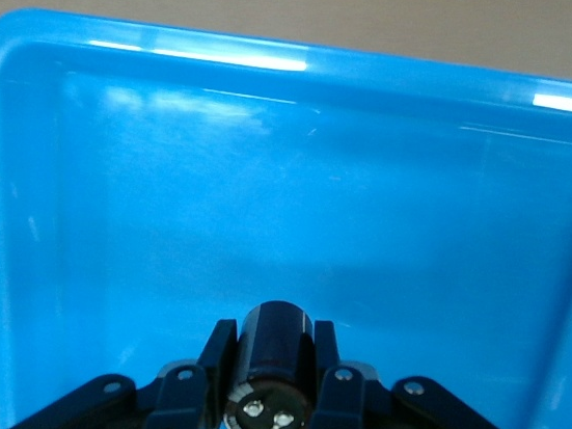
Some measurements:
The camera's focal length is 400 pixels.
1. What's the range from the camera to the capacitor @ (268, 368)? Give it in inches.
4.8 in
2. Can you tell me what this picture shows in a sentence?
A black gripper holds a dark cylinder with two shiny screw-like ends over a blue plastic tray.
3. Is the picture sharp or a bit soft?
A bit soft and grainy
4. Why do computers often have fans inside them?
Fans move air over hot parts to keep them from overheating.
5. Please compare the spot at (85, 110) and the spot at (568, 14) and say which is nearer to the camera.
The spot at (568, 14)
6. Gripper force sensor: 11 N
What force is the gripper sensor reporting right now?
11 N
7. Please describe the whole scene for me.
A glossy blue plastic tray fills most of the view, with a plain brownish surface beyond its far rim. At the bottom, black gripper fingers with visible screws hold a dark cylindrical part that has two metal screw-like terminals. The rest of the tray in view looks empty apart from scuffs and reflections.
